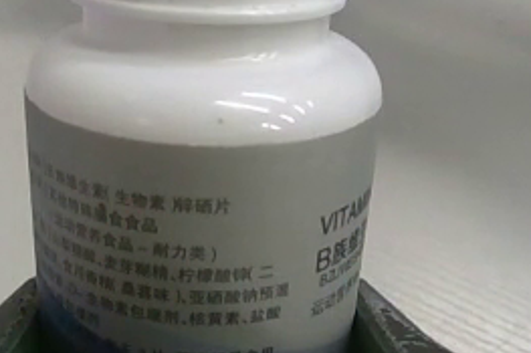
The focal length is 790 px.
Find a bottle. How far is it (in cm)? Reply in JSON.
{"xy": [202, 148], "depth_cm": 9.0}
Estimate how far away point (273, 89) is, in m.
0.09
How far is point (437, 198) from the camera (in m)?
0.41
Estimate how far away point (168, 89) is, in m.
0.09
